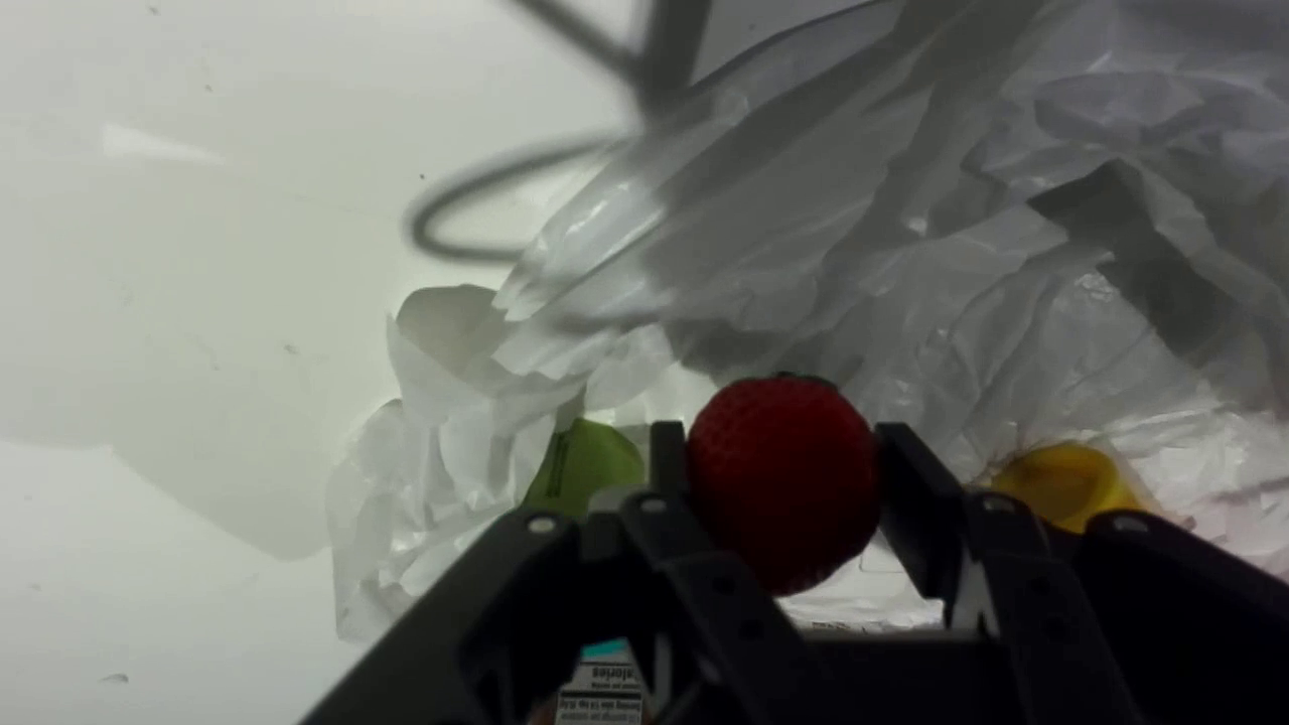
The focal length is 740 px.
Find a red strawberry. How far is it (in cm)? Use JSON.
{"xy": [780, 439], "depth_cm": 15.0}
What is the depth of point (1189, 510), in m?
0.24
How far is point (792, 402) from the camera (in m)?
0.15
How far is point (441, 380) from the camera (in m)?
0.17
